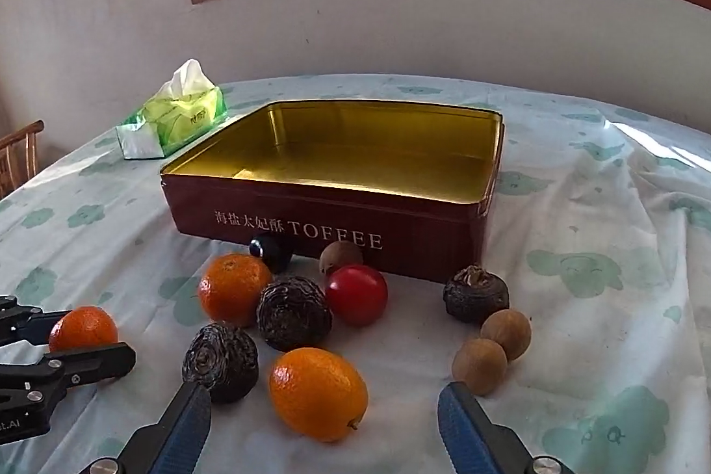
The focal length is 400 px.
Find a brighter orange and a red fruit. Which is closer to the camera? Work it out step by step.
Brighter orange: pixel (320, 397), depth ≈ 14.4 cm
Red fruit: pixel (356, 289), depth ≈ 19.5 cm
Depths: 14.4 < 19.5
Closer to the camera: brighter orange
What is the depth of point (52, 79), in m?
1.37
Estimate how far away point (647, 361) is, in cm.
13.8
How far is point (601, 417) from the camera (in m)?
0.14
